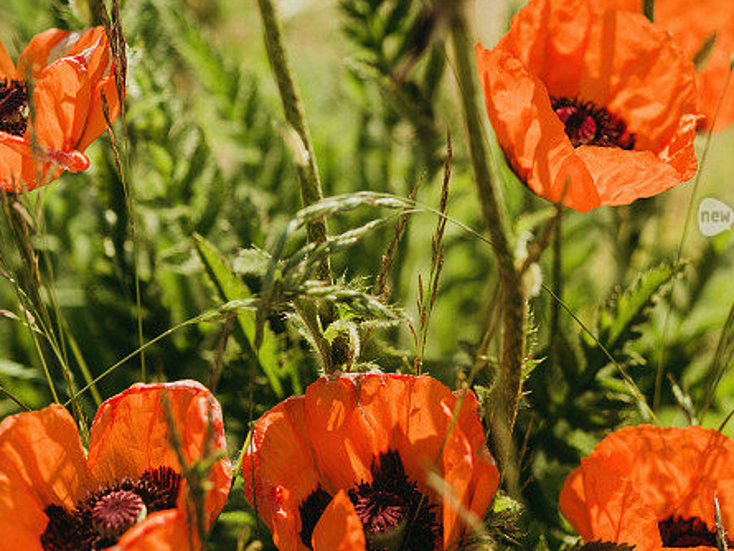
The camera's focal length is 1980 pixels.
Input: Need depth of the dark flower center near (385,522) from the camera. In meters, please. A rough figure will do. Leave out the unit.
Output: 0.54
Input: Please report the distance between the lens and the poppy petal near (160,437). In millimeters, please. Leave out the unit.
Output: 543
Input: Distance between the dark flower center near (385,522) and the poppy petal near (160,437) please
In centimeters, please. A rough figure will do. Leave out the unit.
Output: 7
